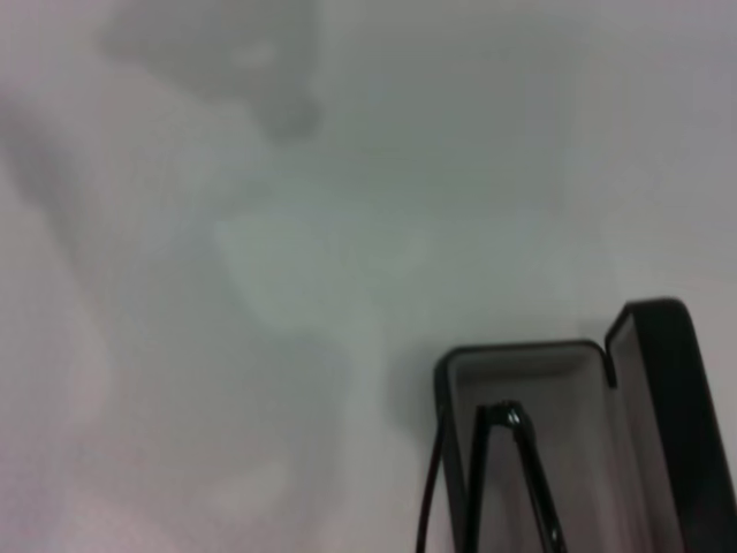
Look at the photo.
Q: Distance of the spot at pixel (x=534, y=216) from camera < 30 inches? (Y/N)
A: Y.
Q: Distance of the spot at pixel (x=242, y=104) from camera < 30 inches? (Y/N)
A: Y.
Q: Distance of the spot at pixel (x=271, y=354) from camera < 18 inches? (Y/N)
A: Y.
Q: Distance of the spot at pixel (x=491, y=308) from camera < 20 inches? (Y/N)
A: Y.
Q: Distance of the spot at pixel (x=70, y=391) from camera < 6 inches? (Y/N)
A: N.
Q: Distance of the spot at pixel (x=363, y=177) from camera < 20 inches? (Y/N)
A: Y.
